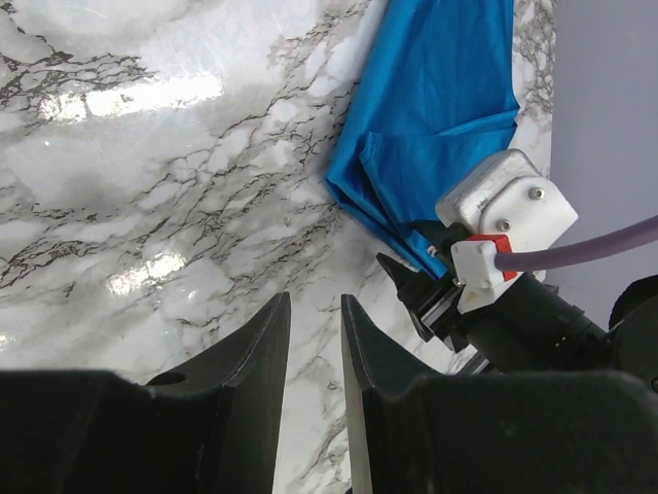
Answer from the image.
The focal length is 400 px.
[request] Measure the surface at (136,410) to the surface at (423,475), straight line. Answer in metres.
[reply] Around 0.029 metres.
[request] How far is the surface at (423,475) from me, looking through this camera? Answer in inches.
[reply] The surface at (423,475) sits about 1.4 inches away.
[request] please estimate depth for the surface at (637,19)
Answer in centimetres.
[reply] About 50.0 centimetres from the camera.
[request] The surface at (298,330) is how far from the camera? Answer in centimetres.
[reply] About 30.2 centimetres from the camera.
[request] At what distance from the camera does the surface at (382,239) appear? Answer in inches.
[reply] Estimated at 13.6 inches.
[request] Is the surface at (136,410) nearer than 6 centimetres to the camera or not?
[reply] yes
